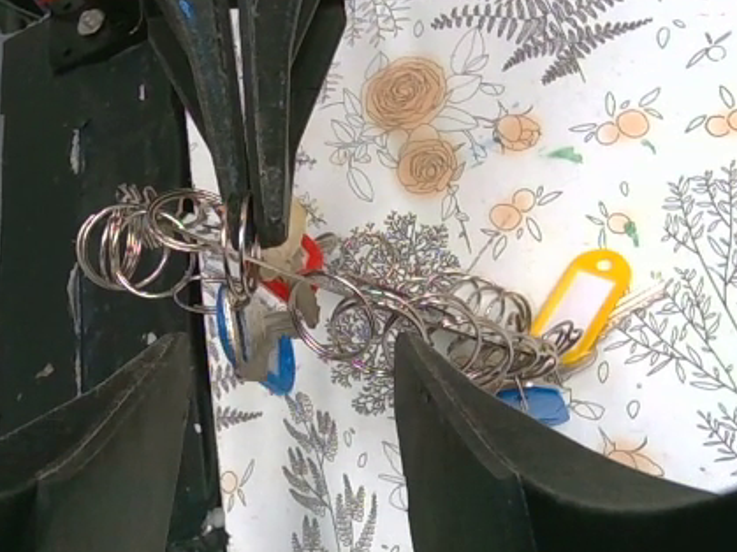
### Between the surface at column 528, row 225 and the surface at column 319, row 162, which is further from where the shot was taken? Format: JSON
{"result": "surface at column 319, row 162"}

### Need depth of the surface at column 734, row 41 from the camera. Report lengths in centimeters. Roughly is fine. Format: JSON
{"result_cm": 28}

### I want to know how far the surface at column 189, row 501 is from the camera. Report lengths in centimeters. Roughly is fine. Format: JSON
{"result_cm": 28}

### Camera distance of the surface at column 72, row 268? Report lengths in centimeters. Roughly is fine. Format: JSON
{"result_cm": 35}

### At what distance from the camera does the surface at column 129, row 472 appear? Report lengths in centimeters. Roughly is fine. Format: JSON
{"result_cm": 9}

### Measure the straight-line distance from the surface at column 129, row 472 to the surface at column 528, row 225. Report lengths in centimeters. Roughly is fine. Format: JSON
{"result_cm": 22}

